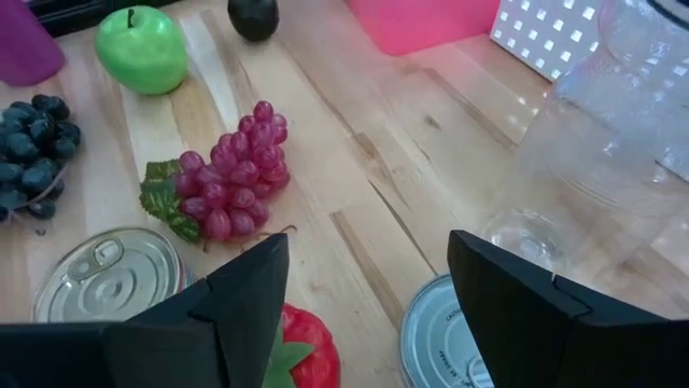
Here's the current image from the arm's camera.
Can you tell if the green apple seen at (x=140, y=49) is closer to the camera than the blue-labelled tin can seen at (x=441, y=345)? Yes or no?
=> No
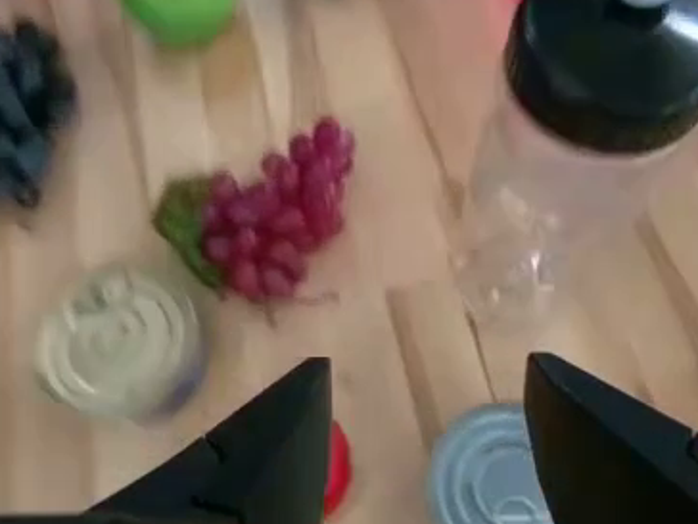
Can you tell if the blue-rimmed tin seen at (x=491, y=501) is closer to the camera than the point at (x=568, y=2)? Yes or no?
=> No
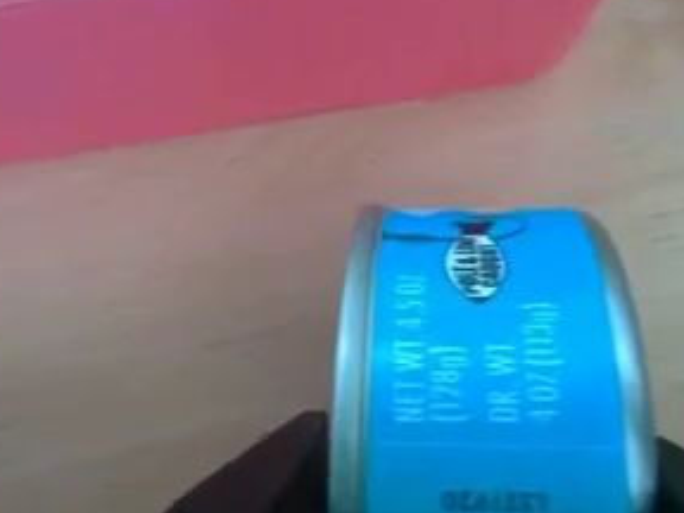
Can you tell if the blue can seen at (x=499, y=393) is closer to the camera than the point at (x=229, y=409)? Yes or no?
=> Yes
